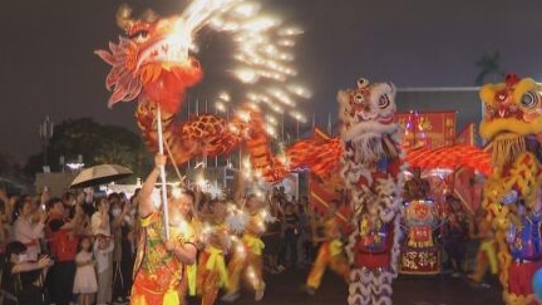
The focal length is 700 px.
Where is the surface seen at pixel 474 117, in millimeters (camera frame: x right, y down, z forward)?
(8138, -1395, 28734)

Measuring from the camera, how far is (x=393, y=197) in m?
8.67

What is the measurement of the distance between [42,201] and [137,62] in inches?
181

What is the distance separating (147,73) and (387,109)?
419 centimetres

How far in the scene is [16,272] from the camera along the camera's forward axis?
7023 millimetres

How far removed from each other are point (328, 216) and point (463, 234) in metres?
3.12

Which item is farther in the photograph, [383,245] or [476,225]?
[476,225]

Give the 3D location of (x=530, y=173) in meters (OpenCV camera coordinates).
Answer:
(2.73, 0.23, 7.58)

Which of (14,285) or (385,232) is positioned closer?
(14,285)

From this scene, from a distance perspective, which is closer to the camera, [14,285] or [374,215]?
[14,285]

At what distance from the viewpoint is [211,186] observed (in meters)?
24.8

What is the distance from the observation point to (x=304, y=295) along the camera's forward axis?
10.8 m

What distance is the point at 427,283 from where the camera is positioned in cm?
1219

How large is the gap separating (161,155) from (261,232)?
515cm

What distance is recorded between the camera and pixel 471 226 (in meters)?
12.9

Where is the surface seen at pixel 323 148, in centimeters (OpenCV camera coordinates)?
(89, -6, 1222)

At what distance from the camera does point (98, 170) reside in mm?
11757

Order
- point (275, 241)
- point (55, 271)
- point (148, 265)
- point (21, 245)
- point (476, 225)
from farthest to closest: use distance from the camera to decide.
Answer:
point (275, 241) → point (476, 225) → point (55, 271) → point (21, 245) → point (148, 265)

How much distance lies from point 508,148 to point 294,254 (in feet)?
25.7

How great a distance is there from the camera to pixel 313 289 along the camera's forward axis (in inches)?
428

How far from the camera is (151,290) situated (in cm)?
538

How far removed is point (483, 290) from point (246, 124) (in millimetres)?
4829

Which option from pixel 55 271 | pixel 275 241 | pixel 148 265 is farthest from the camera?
pixel 275 241
